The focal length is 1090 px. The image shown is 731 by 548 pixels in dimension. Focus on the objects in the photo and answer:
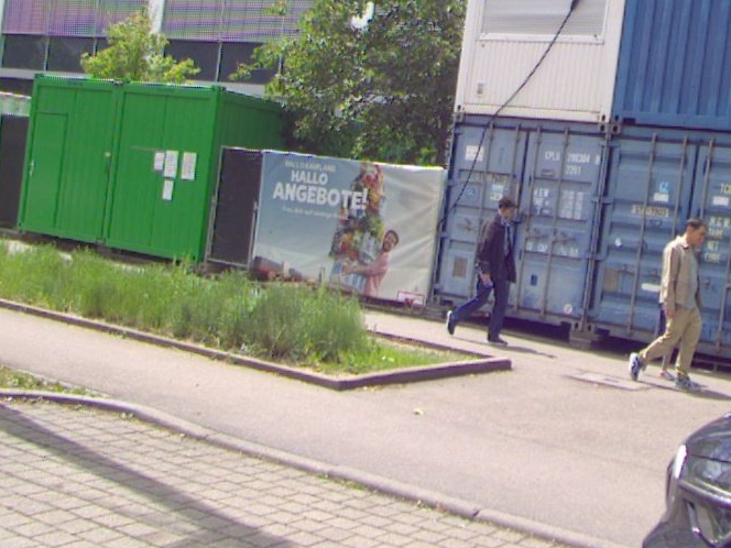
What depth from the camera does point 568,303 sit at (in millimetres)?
13833

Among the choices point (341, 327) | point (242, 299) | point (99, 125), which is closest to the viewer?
point (341, 327)

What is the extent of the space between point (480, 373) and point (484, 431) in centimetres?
259

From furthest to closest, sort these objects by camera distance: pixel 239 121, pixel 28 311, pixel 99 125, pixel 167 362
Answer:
1. pixel 99 125
2. pixel 239 121
3. pixel 28 311
4. pixel 167 362

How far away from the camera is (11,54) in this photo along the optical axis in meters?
37.6

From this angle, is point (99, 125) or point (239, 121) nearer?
point (239, 121)

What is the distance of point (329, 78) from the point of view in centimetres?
1894

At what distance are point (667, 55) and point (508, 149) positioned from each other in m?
2.52

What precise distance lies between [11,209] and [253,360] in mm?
14041

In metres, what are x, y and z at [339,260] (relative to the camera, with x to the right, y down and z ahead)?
(-0.35, -0.19, 16.23)

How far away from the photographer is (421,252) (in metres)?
15.3

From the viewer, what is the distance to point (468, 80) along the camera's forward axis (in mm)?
14938

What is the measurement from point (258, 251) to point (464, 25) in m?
4.64

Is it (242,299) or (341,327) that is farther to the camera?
(242,299)

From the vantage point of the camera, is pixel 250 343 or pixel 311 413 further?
pixel 250 343

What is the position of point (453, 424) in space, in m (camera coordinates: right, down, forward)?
(0.65, 1.05, 7.92)

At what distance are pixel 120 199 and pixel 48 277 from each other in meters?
7.31

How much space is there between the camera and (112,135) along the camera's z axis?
19.6 metres

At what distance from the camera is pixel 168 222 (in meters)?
18.6

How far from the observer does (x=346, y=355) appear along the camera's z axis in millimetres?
10114

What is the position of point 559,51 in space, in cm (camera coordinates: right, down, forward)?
(256, -282, 1403)

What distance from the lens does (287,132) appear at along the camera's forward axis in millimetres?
19254

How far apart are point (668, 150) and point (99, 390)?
792cm
